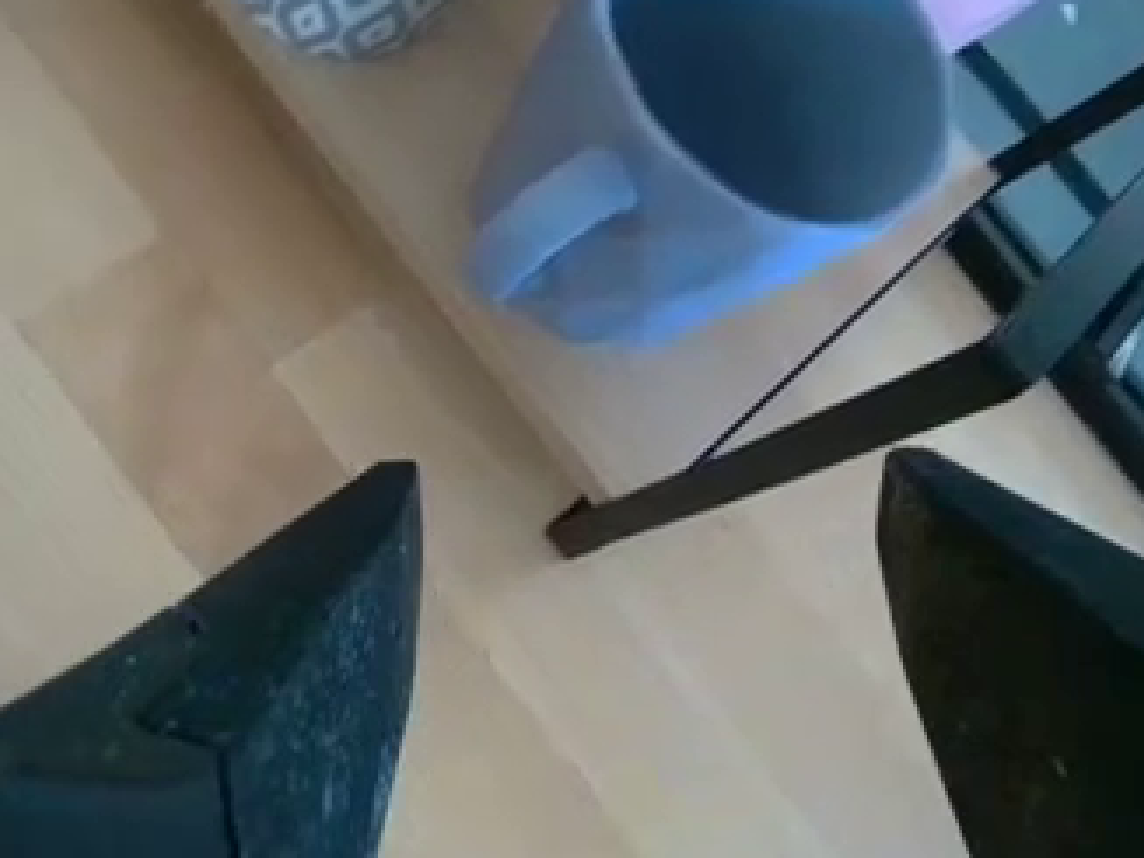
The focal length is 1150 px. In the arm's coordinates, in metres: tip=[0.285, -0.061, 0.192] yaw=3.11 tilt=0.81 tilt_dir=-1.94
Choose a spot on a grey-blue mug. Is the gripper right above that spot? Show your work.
Grey-blue mug: pixel (729, 96)
Going straight down, the gripper lands at: (329, 696)
Error right in the picture ≈ 0.076 m
Error up in the picture ≈ 0.139 m
Picture right, in the arm's axes = (cos(yaw), sin(yaw)) = (cos(3.11), sin(3.11)) = (-1.000, 0.032)
Picture up, in the arm's axes = (-sin(yaw), cos(yaw)) = (-0.032, -1.000)
Move = error right × picture right + error up × picture up = 0.076 × (-1.000, 0.032) + 0.139 × (-0.032, -1.000) = (-0.080, -0.137) m
New position = tip + move = (0.285, -0.061) + (-0.080, -0.137) = (0.205, -0.198) m
Distance to move = √((-0.080)² + (-0.137)²) = 0.159 m
Lined up (within 0.02 m)? 0.159 ≥ 0.02, so no
